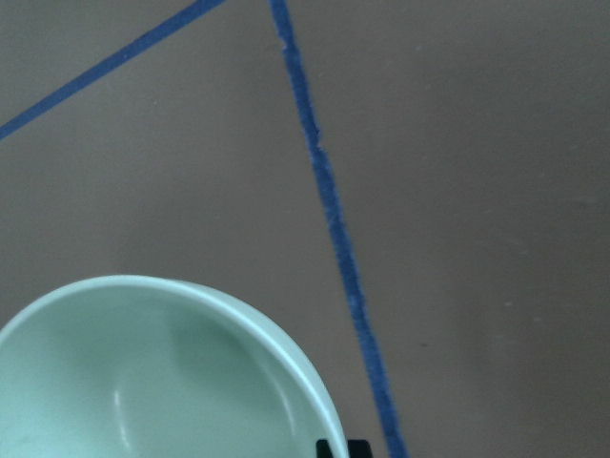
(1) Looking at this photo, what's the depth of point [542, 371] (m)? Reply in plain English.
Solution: Along the camera's viewing axis, point [542, 371] is 0.187 meters out.
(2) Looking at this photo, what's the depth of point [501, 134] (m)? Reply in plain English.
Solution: Along the camera's viewing axis, point [501, 134] is 0.191 meters out.
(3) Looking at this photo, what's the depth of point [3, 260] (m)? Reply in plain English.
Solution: Along the camera's viewing axis, point [3, 260] is 0.359 meters out.
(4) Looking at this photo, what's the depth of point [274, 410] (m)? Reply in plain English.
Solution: Along the camera's viewing axis, point [274, 410] is 0.208 meters out.
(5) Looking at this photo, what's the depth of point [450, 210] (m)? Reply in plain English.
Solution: Along the camera's viewing axis, point [450, 210] is 0.201 meters out.
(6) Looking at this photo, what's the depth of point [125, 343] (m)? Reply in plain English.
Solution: Along the camera's viewing axis, point [125, 343] is 0.203 meters out.
